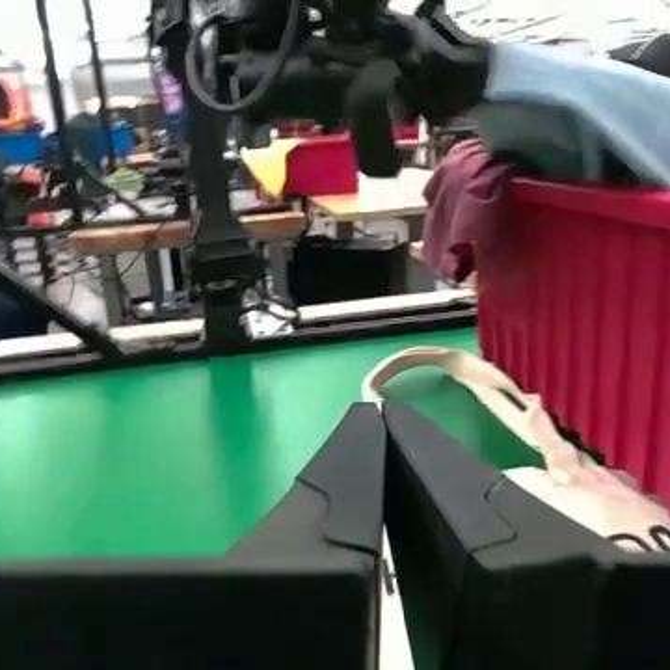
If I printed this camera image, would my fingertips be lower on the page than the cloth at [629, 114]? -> Yes.
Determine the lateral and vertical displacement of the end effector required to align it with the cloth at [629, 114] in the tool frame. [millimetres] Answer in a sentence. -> The in-plane displacement from the gripper axis to the cloth at [629, 114] amounts to 187 mm to the right and 55 mm up.
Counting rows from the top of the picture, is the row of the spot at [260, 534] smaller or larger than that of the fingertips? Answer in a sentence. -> The row number is larger for the spot at [260, 534].
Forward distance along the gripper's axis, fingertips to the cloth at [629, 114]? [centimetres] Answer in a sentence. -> Ignoring sideways offset, the cloth at [629, 114] is ahead of the fingertips along the gripper's pointing direction by 30.3 cm.
